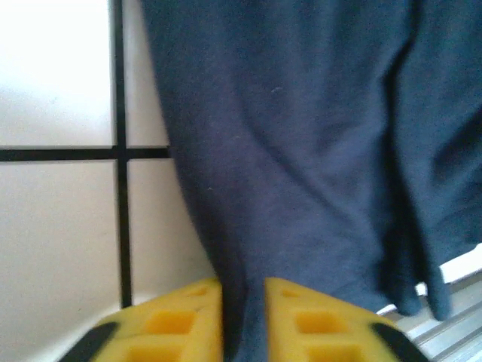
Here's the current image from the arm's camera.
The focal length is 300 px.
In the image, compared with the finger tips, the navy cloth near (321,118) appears higher.
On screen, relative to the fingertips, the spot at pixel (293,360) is lower.
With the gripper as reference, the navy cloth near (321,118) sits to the right.
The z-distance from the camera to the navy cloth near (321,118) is 11.9 cm.
